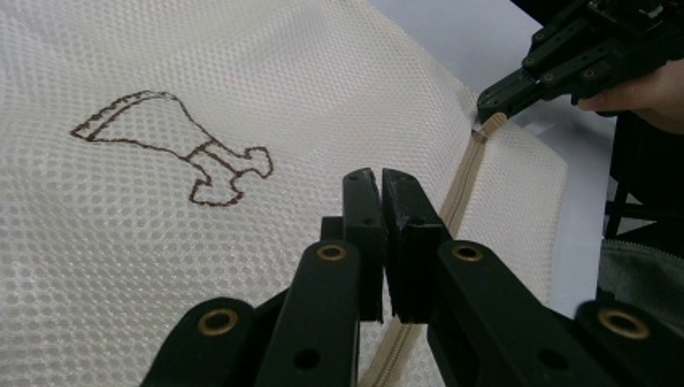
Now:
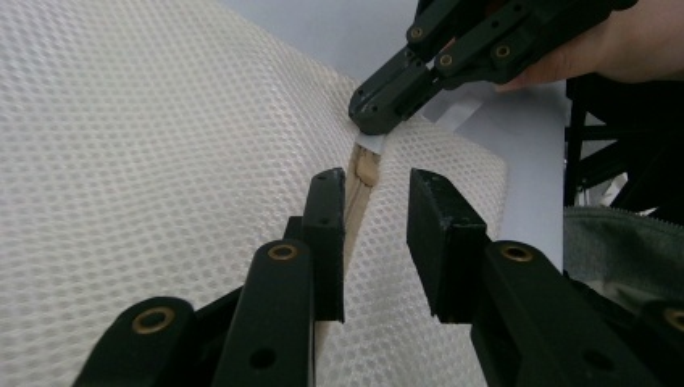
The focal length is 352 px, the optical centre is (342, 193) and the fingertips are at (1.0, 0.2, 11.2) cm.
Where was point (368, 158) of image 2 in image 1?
[480, 140]
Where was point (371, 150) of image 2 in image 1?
[482, 135]
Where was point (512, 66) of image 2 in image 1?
[594, 86]
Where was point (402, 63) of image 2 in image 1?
[518, 77]
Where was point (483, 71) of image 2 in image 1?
[573, 87]
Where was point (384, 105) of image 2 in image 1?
[502, 101]
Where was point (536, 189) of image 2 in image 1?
[585, 202]
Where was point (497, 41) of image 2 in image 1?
[585, 67]
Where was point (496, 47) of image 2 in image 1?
[584, 71]
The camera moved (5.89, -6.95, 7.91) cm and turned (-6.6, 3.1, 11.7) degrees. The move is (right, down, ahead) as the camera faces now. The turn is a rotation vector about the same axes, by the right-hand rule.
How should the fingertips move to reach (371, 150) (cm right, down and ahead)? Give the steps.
In image 1: (482, 135)
Lens distortion: small
Without the rotation = (482, 135) rotated by (6.6, -3.1, -11.7) degrees = (446, 68)
Parallax in y = 68 - 150 = -82 px
Pixels from centre = 68 - 193 = -125 px
Depth = (focal length * move down - pixels from centre * move ahead) / parallax = (352 * (-6.95) - (-125) * 7.91) / (-82) = (-2446.4 - (-988.75)) / (-82) = -1457.65 / (-82) = 17.8 cm
Right of the camera = (x - centre x) * depth / focal length = (371 - 342) * 17.8 / 352 = 1.5 cm
Down from the camera = (y - centre y) * depth / focal length = (150 - 193) * 17.8 / 352 = -2.2 cm
Offset = (right, down, depth) - fingertips = (1.5, -2.2, 17.8) - (1.0, 0.2, 11.2) = (0.5, -2.4, 6.6) cm
Is that point where the fingertips would close? no
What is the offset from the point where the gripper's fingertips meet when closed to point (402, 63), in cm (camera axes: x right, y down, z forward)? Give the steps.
In image 1: (518, 77)
Lens distortion: small
Without the rotation = (518, 77) rotated by (6.6, -3.1, -11.7) degrees = (471, 1)
Parallax in x = 471 - 402 = 69 px
Pixels from centre = 471 - 342 = 129 px
Depth = (focal length * move right - pixels from centre * move ahead) / parallax = (352 * 5.89 - 129 * 7.91) / 69 = (2073.28 - 1020.39) / 69 = 1052.89 / 69 = 15.3 cm
Right of the camera = (x - centre x) * depth / focal length = (402 - 342) * 15.3 / 352 = 2.6 cm
Down from the camera = (y - centre y) * depth / focal length = (63 - 193) * 15.3 / 352 = -5.7 cm
Offset = (right, down, depth) - fingertips = (2.6, -5.7, 15.3) - (1.0, 0.2, 11.2) = (1.6, -5.9, 4.1) cm
Is that point where the fingertips would close? no
